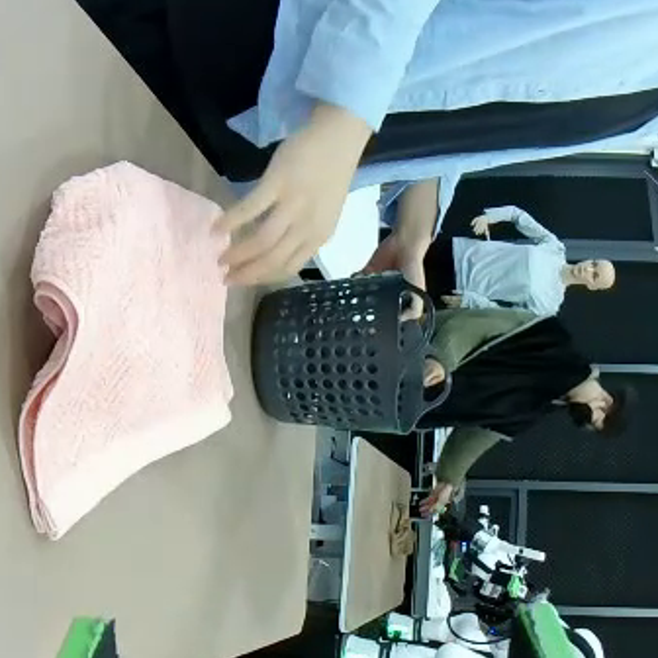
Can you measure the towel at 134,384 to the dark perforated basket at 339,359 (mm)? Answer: 368
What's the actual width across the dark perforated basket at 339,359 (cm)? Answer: 25.1
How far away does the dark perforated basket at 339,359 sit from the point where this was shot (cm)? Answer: 89.6
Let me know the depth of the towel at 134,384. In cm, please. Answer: 58.0
